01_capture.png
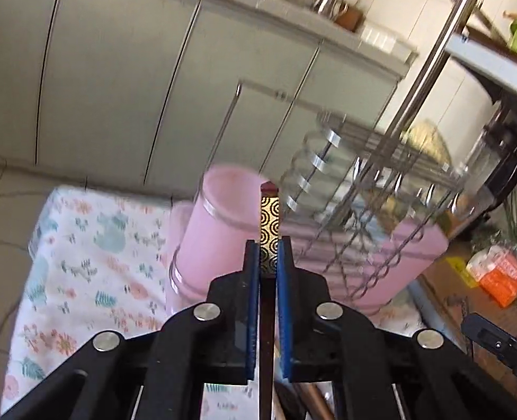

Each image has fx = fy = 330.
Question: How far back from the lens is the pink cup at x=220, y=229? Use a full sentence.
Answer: From the lens, the pink cup at x=220, y=229 is about 237 mm away.

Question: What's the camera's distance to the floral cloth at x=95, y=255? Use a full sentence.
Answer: The distance between the lens and the floral cloth at x=95, y=255 is 321 mm.

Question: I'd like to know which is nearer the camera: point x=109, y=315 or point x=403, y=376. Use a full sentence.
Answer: Between point x=109, y=315 and point x=403, y=376, the one closer to the camera is point x=403, y=376.

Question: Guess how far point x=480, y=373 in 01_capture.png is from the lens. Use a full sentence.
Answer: Point x=480, y=373 in 01_capture.png is at a depth of 55 mm.

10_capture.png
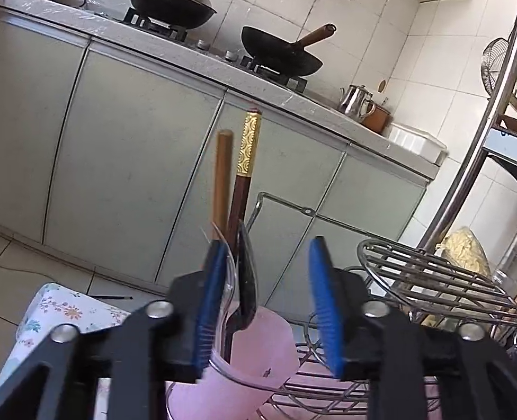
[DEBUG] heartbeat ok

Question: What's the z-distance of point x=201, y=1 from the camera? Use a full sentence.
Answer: As far as I can tell, point x=201, y=1 is 903 mm from the camera.

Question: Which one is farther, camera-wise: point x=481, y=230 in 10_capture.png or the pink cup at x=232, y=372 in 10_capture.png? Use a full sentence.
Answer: When point x=481, y=230 in 10_capture.png and the pink cup at x=232, y=372 in 10_capture.png are compared by camera distance, the farther is point x=481, y=230 in 10_capture.png.

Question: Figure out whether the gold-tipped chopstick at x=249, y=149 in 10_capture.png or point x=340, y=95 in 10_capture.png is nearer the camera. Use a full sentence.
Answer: Comparing point x=340, y=95 in 10_capture.png with the gold-tipped chopstick at x=249, y=149 in 10_capture.png, the nearer to the camera is the gold-tipped chopstick at x=249, y=149 in 10_capture.png.

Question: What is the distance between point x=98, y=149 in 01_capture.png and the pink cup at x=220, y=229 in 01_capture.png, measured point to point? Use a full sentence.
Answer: A straight line from point x=98, y=149 in 01_capture.png to the pink cup at x=220, y=229 in 01_capture.png would be 875 mm long.

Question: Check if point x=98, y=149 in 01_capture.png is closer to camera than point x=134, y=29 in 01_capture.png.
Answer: Nope

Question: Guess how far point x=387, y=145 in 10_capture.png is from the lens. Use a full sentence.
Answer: Point x=387, y=145 in 10_capture.png sits 948 mm from the camera.

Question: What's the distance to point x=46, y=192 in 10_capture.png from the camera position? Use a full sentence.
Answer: The range from the camera to point x=46, y=192 in 10_capture.png is 818 mm.

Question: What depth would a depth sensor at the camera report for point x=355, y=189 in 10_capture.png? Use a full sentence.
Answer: Along the camera's viewing axis, point x=355, y=189 in 10_capture.png is 1002 mm out.

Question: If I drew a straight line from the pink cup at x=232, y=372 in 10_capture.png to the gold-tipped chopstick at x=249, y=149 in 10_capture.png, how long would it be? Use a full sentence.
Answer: The real-world distance between the pink cup at x=232, y=372 in 10_capture.png and the gold-tipped chopstick at x=249, y=149 in 10_capture.png is approximately 119 mm.

